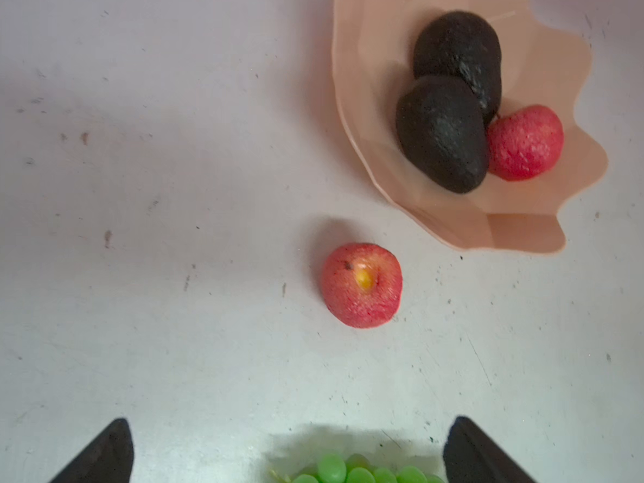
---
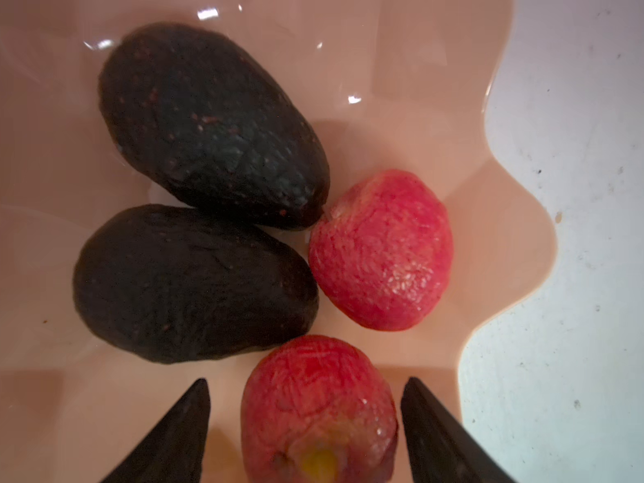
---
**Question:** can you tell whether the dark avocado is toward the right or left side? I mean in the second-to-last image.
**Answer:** right

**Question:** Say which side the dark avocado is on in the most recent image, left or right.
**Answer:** left

